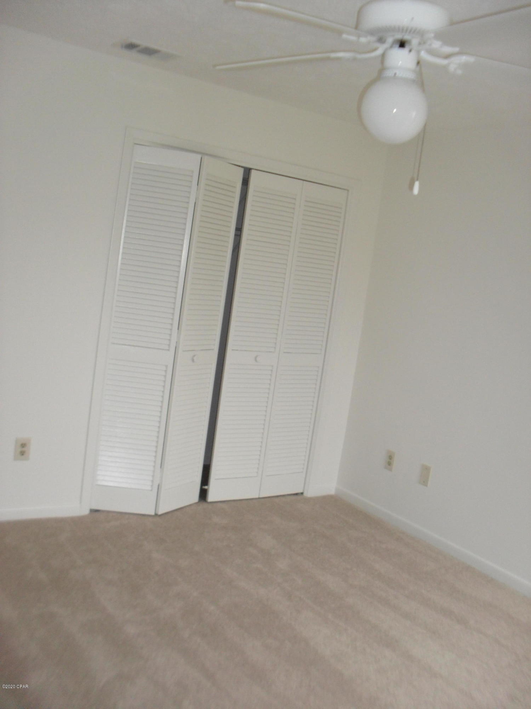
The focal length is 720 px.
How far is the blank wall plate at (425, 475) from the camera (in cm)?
431.0
